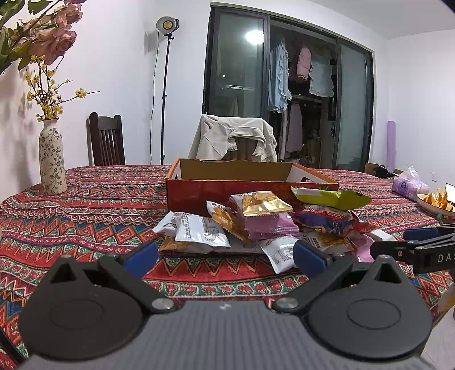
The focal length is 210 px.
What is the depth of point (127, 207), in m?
0.384
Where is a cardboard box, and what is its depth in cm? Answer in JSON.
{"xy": [193, 181], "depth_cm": 34.0}
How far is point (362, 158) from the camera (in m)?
2.569
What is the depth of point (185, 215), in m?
0.282
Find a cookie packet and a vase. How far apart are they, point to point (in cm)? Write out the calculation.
Cookie packet: pixel (193, 228), depth ≈ 24.6 cm
Vase: pixel (53, 180), depth ≈ 40.1 cm
Difference in the image plane ≈ 39.9 cm
Depth difference = 40.1 − 24.6 = 15.5 cm
Distance = √(difference in the image plane² + depth difference²) = √(39.9² + 15.5²) = 42.8 cm
